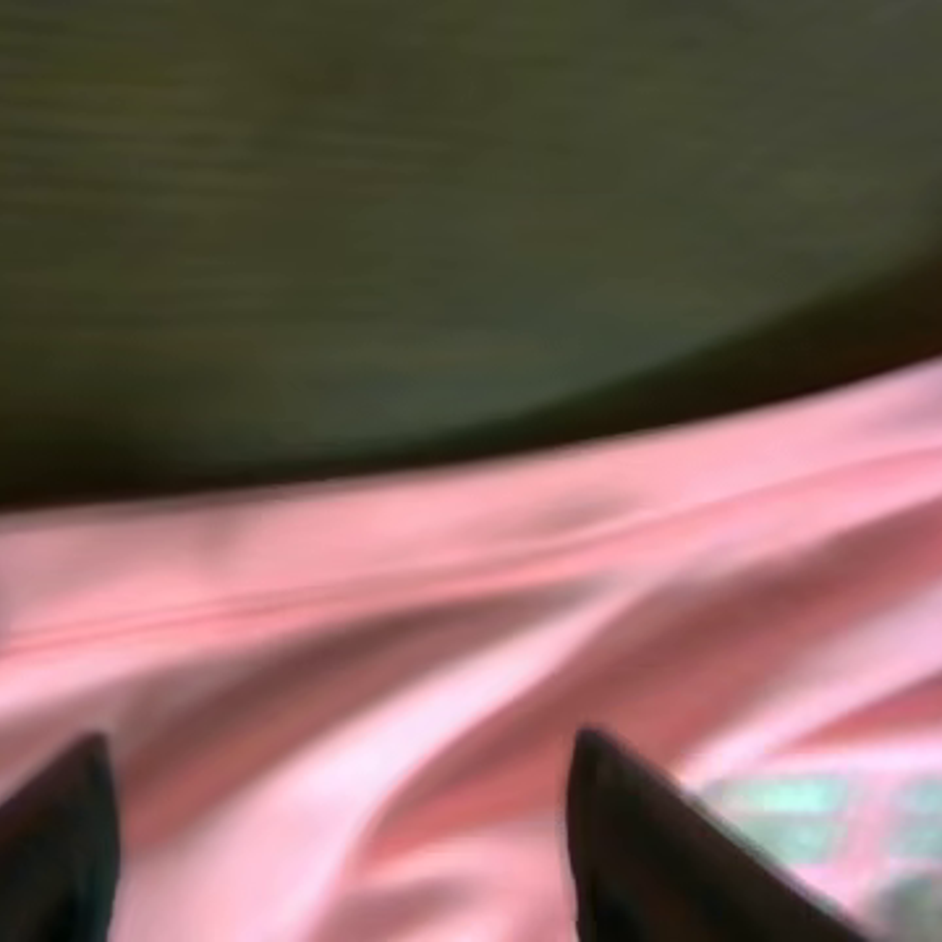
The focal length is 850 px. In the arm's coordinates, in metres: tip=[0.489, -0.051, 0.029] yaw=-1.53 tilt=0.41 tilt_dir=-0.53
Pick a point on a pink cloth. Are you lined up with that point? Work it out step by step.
Pink cloth: at (836, 587)
Spot straight below the gripper: (281, 656)
Gap right in the picture ≈ 0.106 m
Gap up in the picture ≈ 0.006 m
Picture right, in the arm's axes = (cos(yaw), sin(yaw)) = (cos(-1.53), sin(-1.53)) = (0.041, -0.999)
Picture up, in the arm's axes = (-sin(yaw), cos(yaw)) = (0.999, 0.041)
Move = gap right × picture right + gap up × picture up = 0.106 × (0.041, -0.999) + 0.006 × (0.999, 0.041) = (0.010, -0.106) m
New position = tip + move = (0.489, -0.051) + (0.010, -0.106) = (0.499, -0.157) m
Length of the move = √(0.010² + (-0.106)²) = 0.106 m
Lined up (within 0.02 m)? 0.106 ≥ 0.02, so no
